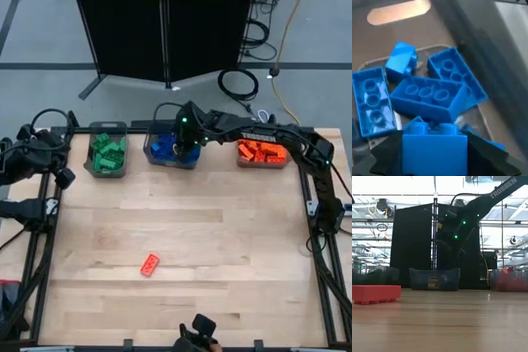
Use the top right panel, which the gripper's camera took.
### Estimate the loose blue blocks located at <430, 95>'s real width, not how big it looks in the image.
around 3.8 cm

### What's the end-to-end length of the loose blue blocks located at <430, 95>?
around 6.8 cm

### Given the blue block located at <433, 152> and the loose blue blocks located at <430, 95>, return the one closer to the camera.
the blue block

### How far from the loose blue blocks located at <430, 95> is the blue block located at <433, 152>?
around 8.2 cm

